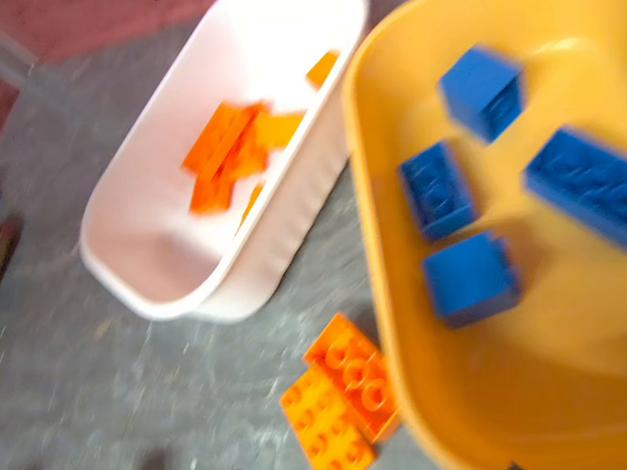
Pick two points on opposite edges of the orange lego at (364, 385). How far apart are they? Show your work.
True size ≈ 6.7 cm
Edges: (323, 330), (396, 427)
Size in pixels = sqrt((396 - 323)^2 + (427 - 330)^2) = 121 px
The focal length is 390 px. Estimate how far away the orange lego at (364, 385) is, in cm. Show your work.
Depth = focal length * true size / size in pixels = 390 * 6.7 / 121 = 21.6 cm
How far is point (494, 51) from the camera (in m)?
0.253
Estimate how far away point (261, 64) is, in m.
0.356
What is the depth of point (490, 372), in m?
0.206
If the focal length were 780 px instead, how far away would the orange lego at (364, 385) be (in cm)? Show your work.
Depth = focal length * true size / size in pixels = 780 * 6.7 / 121 = 43.2 cm
